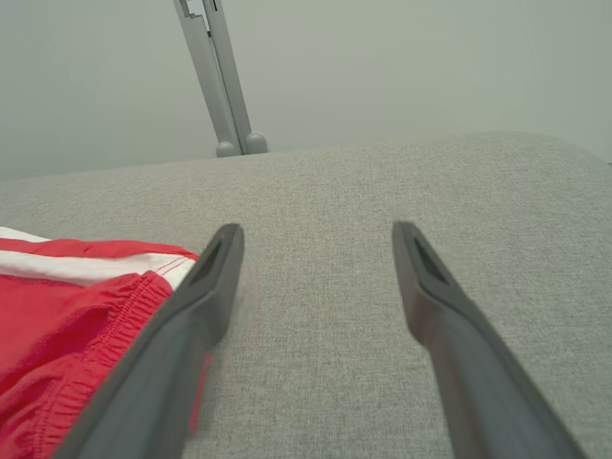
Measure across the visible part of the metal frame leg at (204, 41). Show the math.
Physical size: about 7.0 cm
Edges: (188, 47), (228, 35)
Apparent size = sqrt((228 - 188)^2 + (47 - 35)^2) = 42 px
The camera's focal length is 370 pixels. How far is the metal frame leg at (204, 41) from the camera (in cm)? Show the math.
Depth = focal length * physical size / apparent size = 370 * 7.0 / 42 = 61.7 cm
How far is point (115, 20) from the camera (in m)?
0.594
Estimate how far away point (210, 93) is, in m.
0.669
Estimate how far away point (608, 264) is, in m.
0.228
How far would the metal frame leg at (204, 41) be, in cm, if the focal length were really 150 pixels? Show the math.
Depth = focal length * physical size / apparent size = 150 * 7.0 / 42 = 25.0 cm
